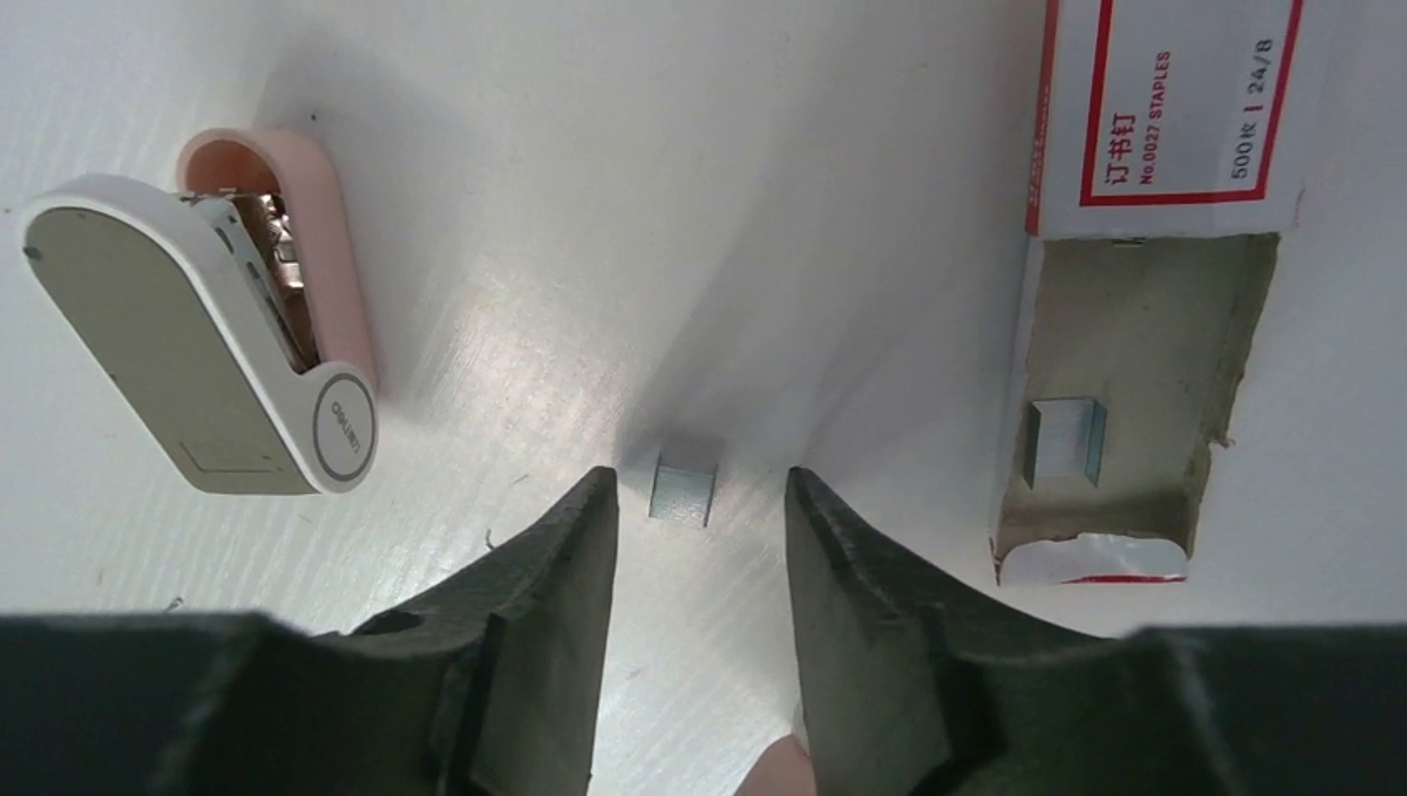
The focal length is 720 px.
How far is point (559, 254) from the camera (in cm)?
13.9
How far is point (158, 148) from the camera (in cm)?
13.9
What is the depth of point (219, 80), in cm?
13.3
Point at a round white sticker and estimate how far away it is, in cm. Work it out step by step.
Position in the image: (344, 413)
Opposite edges: (345, 373), (345, 480)
Span in the image = 480 - 373 = 107 px
Actual span: about 2.1 cm
Distance = focal length * actual span / span in the image = 720 * 2.1 / 107 = 14.1 cm
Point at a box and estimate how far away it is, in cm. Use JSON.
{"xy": [1180, 82], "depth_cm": 10.5}
